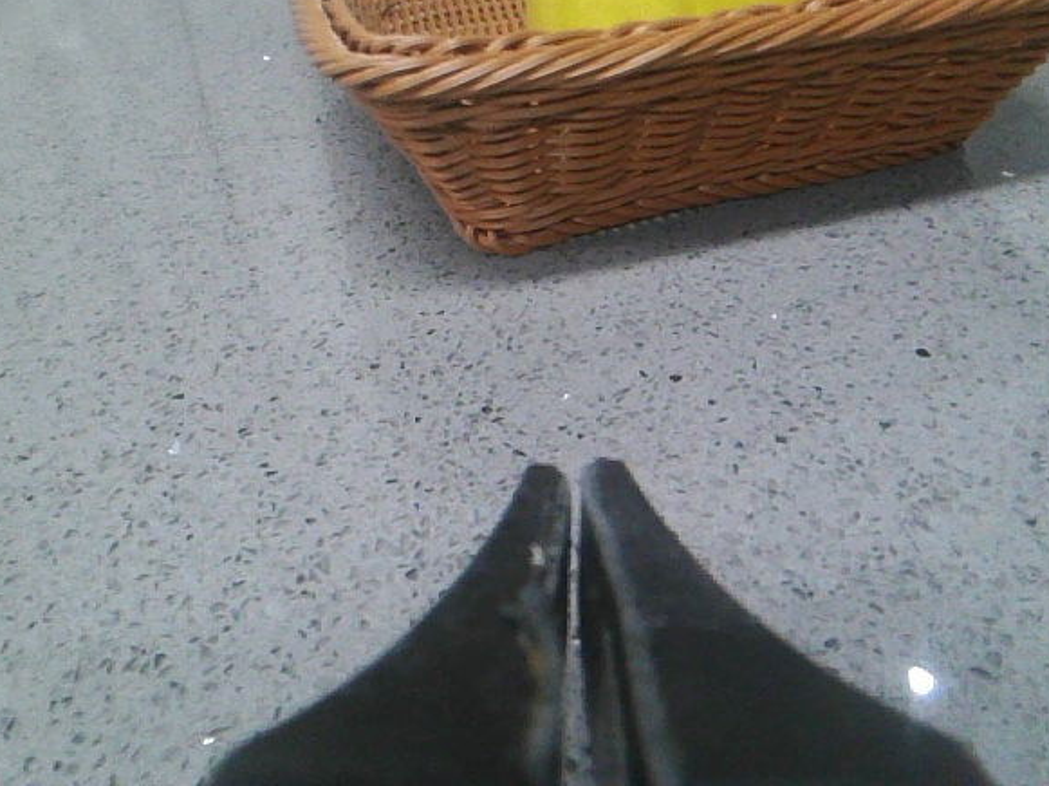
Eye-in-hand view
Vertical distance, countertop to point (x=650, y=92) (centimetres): 5.5
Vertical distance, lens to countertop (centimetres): 13.5
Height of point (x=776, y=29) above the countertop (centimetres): 6.7
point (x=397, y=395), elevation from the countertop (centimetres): 0.0
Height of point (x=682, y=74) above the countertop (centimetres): 5.9
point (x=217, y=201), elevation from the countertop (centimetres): 0.0
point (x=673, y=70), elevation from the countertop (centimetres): 6.1
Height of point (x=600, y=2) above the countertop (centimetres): 4.4
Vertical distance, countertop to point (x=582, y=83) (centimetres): 6.3
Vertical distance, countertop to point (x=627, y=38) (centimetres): 7.0
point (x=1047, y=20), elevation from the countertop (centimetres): 5.6
